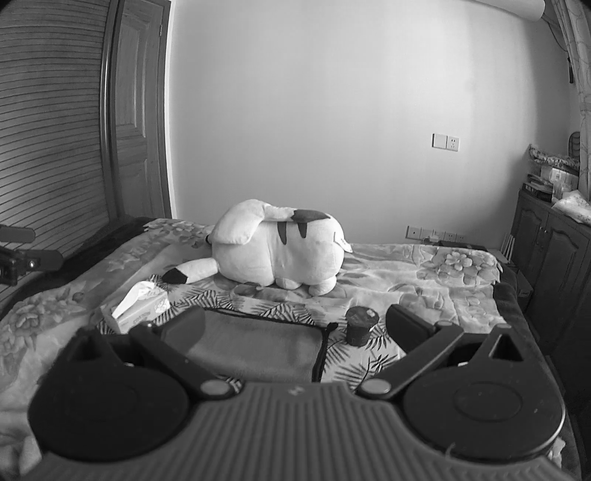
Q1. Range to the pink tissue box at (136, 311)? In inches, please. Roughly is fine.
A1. 20 inches

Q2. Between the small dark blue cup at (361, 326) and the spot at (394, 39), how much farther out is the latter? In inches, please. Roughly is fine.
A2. 27 inches

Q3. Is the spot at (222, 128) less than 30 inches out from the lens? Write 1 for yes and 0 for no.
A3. 0

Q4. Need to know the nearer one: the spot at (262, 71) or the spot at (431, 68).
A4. The spot at (431, 68)

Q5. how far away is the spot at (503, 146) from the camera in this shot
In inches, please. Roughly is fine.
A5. 48 inches

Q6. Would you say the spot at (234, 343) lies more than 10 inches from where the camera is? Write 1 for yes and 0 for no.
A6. 1

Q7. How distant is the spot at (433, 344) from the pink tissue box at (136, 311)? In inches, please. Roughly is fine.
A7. 23 inches

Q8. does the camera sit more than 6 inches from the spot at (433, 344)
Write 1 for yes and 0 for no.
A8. 0

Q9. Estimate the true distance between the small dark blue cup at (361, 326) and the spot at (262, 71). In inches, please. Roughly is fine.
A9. 62 inches

